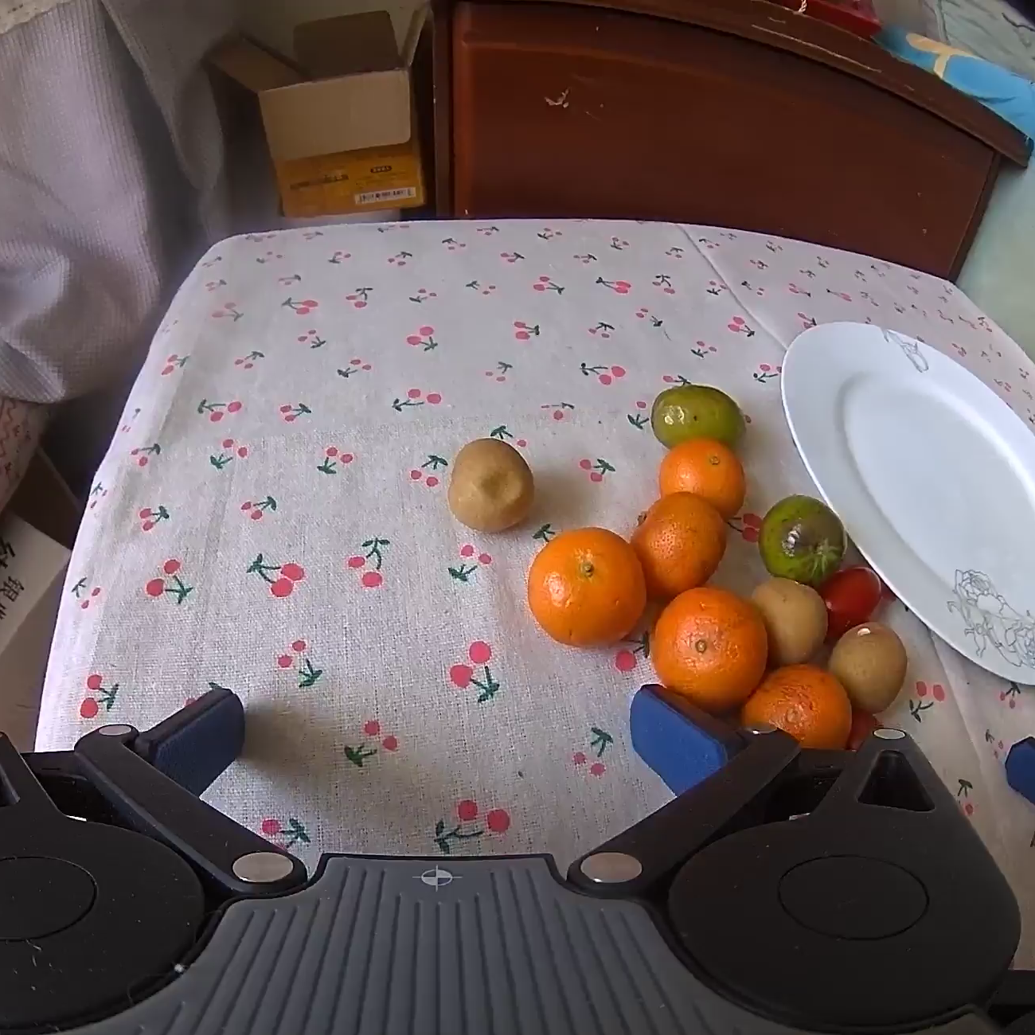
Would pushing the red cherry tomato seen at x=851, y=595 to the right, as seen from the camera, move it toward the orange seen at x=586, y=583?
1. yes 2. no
2. no
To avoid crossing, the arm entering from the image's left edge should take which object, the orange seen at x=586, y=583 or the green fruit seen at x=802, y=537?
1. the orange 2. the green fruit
1. the orange
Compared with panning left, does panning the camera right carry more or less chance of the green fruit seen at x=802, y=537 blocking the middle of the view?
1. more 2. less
1. more
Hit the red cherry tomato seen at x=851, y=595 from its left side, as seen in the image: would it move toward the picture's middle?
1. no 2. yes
1. no
